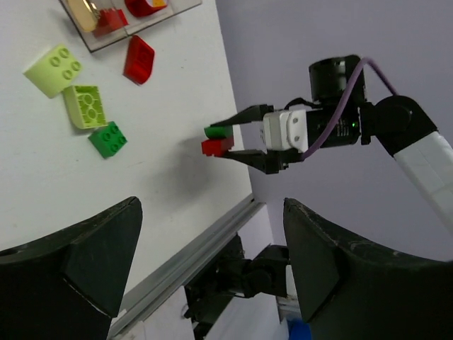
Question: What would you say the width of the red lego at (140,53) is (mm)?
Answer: 38 mm.

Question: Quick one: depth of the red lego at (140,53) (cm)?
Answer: 39.1 cm.

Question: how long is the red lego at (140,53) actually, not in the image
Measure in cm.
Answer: 5.9 cm.

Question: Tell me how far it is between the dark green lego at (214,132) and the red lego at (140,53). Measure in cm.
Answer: 15.5 cm.

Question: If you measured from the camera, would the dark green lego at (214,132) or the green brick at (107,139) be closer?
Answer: The green brick.

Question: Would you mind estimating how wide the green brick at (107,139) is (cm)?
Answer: 3.5 cm.

